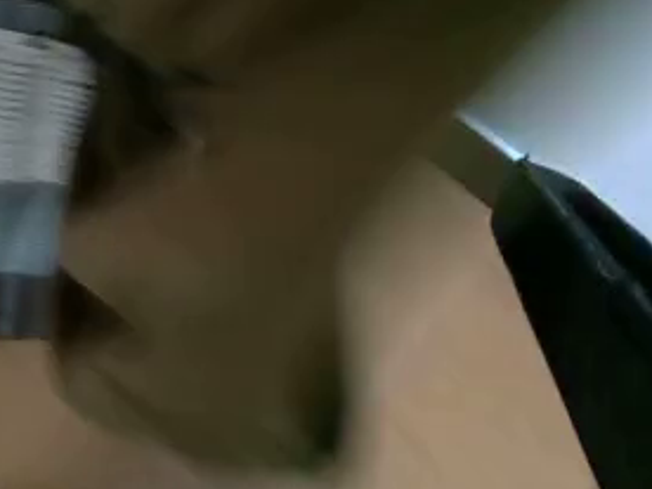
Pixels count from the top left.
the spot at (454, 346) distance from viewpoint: 41.6 in
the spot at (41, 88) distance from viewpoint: 20.2 in
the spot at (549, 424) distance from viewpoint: 41.2 in
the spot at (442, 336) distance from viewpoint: 41.7 in
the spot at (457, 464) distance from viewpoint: 38.0 in
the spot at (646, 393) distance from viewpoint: 5.6 in
